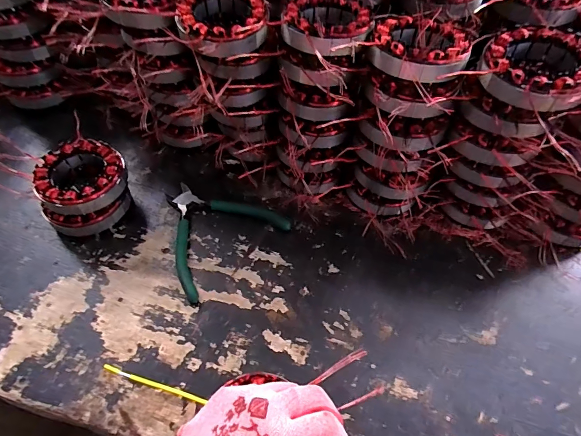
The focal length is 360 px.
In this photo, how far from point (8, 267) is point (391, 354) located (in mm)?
395

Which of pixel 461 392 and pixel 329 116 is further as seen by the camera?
pixel 329 116

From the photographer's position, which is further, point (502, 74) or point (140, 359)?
point (140, 359)

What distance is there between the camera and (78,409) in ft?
0.969

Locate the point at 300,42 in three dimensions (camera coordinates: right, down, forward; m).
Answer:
(0.009, -0.160, 0.324)

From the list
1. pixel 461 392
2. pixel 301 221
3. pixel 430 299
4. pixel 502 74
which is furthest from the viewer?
pixel 301 221

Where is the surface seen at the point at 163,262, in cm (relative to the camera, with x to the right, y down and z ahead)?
(-13.7, 4.7, 38.5)

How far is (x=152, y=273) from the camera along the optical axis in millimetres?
374

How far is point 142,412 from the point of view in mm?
298

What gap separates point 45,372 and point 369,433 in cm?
28.2

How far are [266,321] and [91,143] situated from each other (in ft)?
0.902

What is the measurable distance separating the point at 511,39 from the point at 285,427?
357 mm

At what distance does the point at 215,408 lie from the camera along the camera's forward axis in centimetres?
24.6

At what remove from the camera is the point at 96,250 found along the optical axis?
388 mm

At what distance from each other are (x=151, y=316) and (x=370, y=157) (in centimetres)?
27.3

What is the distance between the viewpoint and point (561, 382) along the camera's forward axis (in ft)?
1.074

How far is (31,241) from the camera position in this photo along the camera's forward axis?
15.43 inches

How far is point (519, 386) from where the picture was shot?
324 mm

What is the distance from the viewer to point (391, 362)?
33.3cm

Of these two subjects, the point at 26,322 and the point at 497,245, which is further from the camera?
the point at 497,245

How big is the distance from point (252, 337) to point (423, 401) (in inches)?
6.32

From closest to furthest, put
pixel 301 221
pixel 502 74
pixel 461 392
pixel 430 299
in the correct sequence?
pixel 502 74 < pixel 461 392 < pixel 430 299 < pixel 301 221

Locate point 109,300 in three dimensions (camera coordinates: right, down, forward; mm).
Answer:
(-180, 82, 355)
